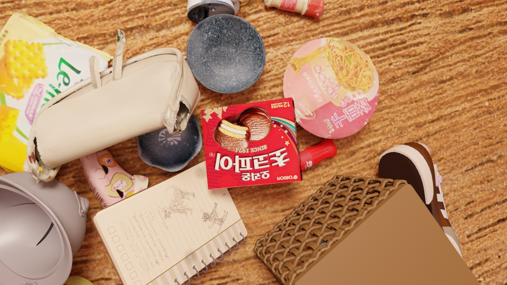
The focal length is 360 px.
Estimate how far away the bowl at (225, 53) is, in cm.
64.4
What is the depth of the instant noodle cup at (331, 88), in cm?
66.8
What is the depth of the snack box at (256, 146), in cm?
60.2
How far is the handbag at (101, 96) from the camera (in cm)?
50.4
